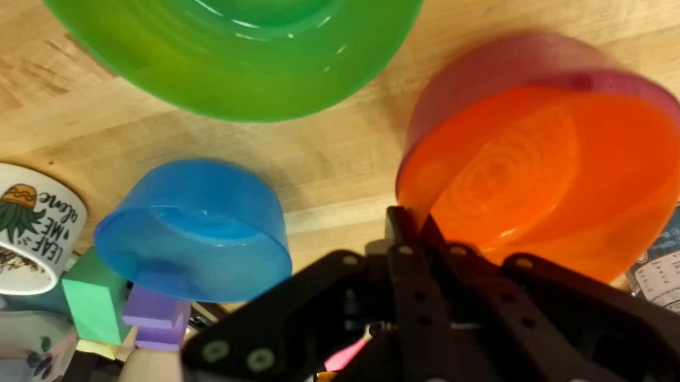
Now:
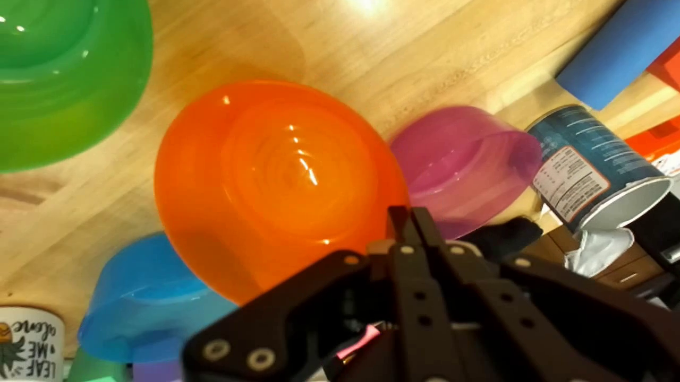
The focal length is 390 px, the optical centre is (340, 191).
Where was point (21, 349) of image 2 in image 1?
[38, 221]
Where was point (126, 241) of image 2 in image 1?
[181, 155]
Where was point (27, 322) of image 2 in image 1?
[55, 198]
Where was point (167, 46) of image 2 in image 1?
out of view
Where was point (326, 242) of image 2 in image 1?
hidden
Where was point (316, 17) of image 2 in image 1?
out of view
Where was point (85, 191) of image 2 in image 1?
hidden
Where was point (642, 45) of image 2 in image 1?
out of view
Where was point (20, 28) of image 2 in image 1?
out of view
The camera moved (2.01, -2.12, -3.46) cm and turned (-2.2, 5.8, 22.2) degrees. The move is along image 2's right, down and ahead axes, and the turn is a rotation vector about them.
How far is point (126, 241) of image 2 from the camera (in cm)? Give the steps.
Match in image 1: (181, 155)
Lens distortion: small
With the camera's turn undone = (181, 155) rotated by (2.2, -5.8, -22.2) degrees = (129, 212)
Shift in y = 212 - 241 = -29 px
Pixels from centre = 212 - 191 = 21 px
Depth = (focal length * move down - pixels from centre * move ahead) / shift = (390 * (-2.12) - 21 * (-3.46)) / (-29) = (-826.8 - (-72.66)) / (-29) = -754.14 / (-29) = 26.0 cm
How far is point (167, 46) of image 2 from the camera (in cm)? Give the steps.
Match in image 1: out of view, so can't triangulate
Depth ~ 17.7 cm
